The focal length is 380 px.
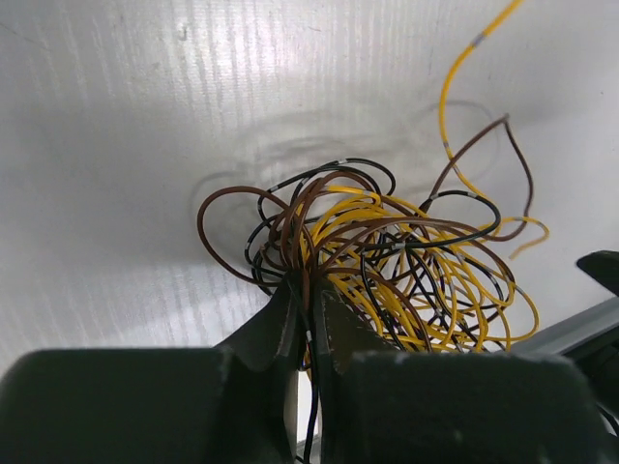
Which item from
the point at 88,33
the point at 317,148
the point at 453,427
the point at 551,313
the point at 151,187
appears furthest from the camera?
the point at 551,313

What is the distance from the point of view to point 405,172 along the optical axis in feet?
0.542

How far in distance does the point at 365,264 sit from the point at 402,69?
76mm

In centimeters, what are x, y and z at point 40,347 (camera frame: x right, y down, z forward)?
(-9.3, 3.7, 12.9)

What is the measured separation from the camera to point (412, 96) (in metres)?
0.149

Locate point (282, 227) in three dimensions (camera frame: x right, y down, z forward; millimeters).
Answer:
(-10, -4, 132)

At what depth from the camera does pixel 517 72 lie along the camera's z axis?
16.8 cm

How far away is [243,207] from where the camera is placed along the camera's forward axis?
5.46 inches

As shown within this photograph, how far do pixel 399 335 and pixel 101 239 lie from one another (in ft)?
0.386

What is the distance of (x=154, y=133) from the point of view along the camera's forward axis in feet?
0.375

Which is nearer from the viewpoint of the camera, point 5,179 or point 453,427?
point 453,427

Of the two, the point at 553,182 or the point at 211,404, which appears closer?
the point at 211,404

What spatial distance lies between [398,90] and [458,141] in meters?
0.044

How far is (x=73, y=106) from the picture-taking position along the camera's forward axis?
0.102 m

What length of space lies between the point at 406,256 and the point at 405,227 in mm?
14

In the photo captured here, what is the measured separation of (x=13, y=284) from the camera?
0.116 metres

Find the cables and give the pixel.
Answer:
(387, 251)

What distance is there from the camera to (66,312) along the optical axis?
12.7cm
